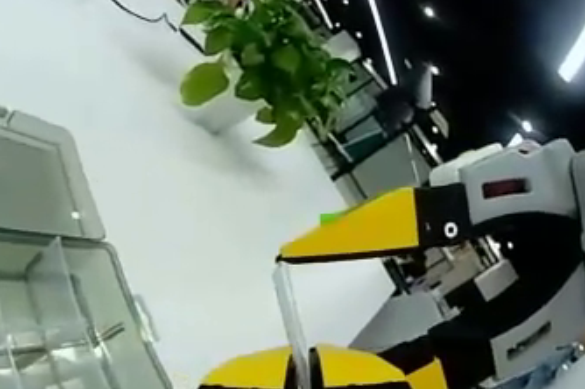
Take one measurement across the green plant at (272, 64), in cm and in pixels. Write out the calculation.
Physical span ~ 27.5 cm
Opposite edges: (180, 87), (327, 52)
Span in pixels = sqrt((327 - 180)**2 + (87 - 52)**2) = 151 px
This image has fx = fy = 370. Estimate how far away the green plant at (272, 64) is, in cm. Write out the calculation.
Distance = focal length * physical span / span in pixels = 370 * 27.5 / 151 = 67.4 cm
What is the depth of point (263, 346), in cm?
42.5
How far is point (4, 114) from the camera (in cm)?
21.6
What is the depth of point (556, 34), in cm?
254.8
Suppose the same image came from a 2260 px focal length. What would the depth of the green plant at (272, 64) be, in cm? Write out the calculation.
Distance = focal length * physical span / span in pixels = 2260 * 27.5 / 151 = 411.6 cm
